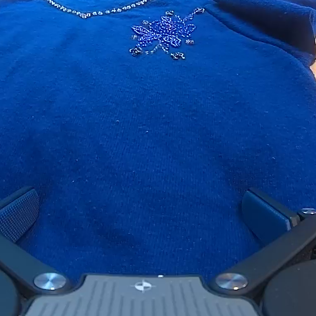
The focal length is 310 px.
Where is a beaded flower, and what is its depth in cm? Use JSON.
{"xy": [164, 33], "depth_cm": 27.6}
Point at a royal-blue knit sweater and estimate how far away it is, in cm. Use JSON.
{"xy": [103, 106], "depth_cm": 19.0}
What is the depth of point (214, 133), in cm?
17.3
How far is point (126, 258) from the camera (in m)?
0.115
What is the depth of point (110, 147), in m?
0.164
